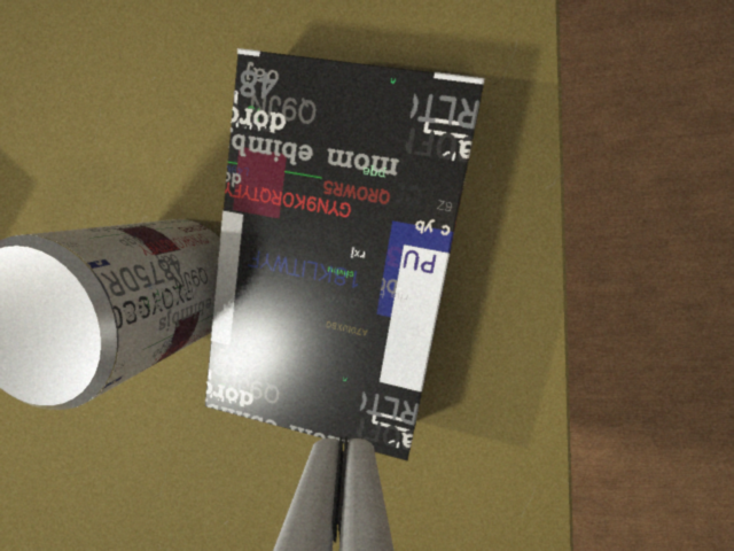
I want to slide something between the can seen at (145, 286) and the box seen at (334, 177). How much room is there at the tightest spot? 0.5 centimeters
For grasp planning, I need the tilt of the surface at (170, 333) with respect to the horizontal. 90 degrees
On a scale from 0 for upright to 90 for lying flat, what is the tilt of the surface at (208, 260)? 0 degrees
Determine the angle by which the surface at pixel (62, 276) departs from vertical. 90 degrees
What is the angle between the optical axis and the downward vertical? 16 degrees
